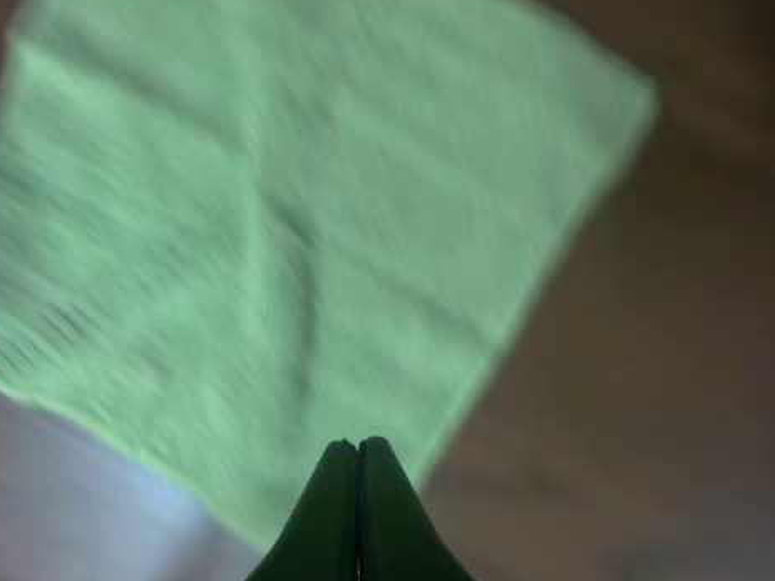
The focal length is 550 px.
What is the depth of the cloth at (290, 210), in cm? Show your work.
True size ≈ 30.0 cm
Edge pixels: (12, 41), (507, 342)
Apparent size = √((507 − 12)² + (342 − 41)²) = 579 px
Depth = focal length × true size ÷ apparent size = 550 × 30.0 ÷ 579 = 28.5 cm
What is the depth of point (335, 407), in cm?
29.0
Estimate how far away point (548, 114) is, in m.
0.26
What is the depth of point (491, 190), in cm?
27.0
